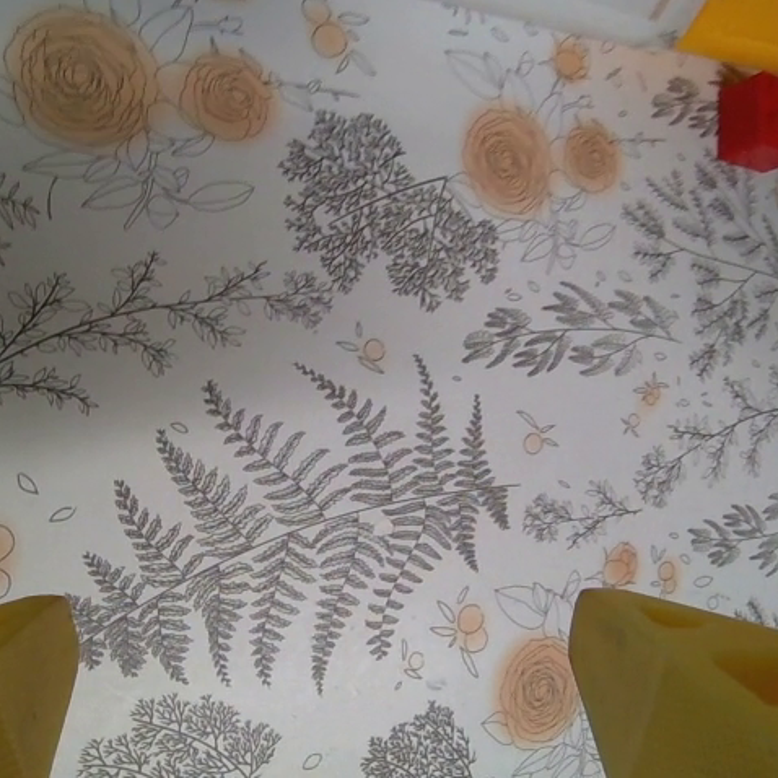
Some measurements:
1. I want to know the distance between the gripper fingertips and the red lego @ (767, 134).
29.0 centimetres.
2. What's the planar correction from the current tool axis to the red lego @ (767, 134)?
Right 18.8 centimetres, up 5.3 centimetres.
